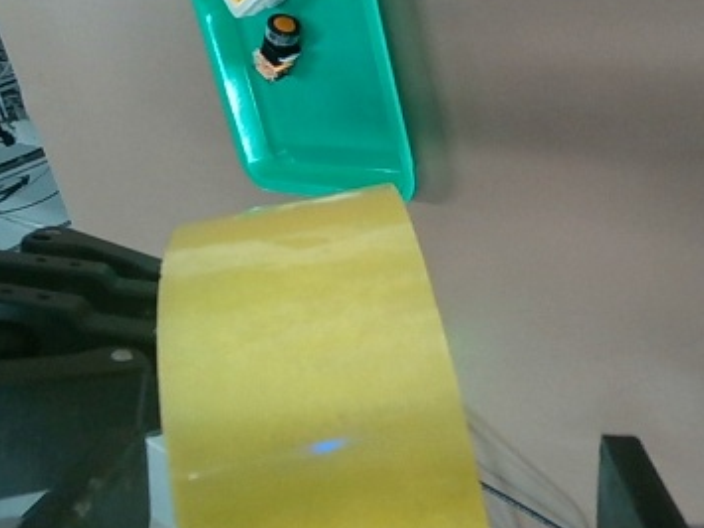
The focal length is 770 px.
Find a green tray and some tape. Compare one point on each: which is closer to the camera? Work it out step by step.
Green tray: pixel (322, 130), depth ≈ 83.2 cm
Tape: pixel (318, 445), depth ≈ 11.7 cm
Comparison: 11.7 < 83.2
Closer to the camera: tape
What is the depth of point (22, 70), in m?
1.256
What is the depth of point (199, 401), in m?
0.118
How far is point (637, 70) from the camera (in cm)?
58.7
